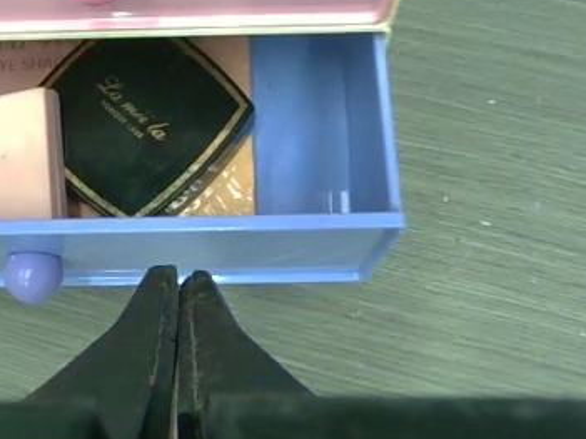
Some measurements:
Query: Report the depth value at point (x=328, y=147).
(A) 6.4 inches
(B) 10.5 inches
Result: (B)
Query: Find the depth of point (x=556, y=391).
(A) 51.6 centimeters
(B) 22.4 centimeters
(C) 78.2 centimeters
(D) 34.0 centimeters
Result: (D)
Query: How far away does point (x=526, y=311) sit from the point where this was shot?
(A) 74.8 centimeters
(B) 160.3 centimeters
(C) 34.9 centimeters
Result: (C)
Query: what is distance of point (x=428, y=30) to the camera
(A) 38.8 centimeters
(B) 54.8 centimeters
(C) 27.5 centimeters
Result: (A)
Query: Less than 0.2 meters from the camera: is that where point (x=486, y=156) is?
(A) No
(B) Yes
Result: (A)
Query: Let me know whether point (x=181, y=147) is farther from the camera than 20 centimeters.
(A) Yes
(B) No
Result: (A)
